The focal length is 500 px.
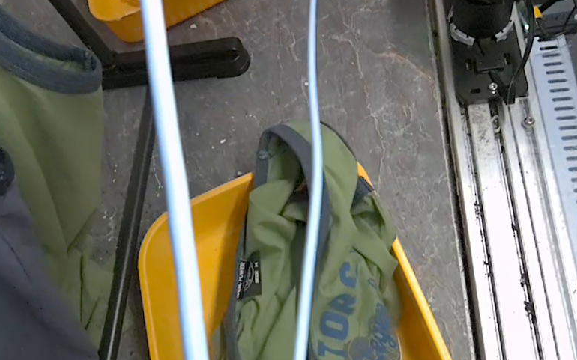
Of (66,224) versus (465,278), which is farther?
(465,278)

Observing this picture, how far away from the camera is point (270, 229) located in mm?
471

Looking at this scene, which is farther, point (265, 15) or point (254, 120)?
point (265, 15)

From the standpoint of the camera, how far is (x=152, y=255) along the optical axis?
0.517 metres

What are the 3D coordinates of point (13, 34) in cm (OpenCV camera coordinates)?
(-18.9, -9.3, 32.6)

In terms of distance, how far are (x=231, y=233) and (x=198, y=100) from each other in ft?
0.637

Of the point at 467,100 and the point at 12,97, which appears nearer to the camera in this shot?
the point at 12,97

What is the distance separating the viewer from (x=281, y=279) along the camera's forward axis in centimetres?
46.0

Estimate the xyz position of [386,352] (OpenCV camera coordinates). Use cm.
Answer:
(7.9, 13.3, 42.8)

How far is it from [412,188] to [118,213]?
0.355m

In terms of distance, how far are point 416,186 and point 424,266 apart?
0.082 m

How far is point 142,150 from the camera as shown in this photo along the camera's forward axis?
0.641m

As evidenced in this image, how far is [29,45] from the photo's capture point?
340 millimetres

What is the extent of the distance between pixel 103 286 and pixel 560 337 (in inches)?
17.88

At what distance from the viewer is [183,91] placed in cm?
67.6

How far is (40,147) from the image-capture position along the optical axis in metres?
0.381

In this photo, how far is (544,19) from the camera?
0.593m
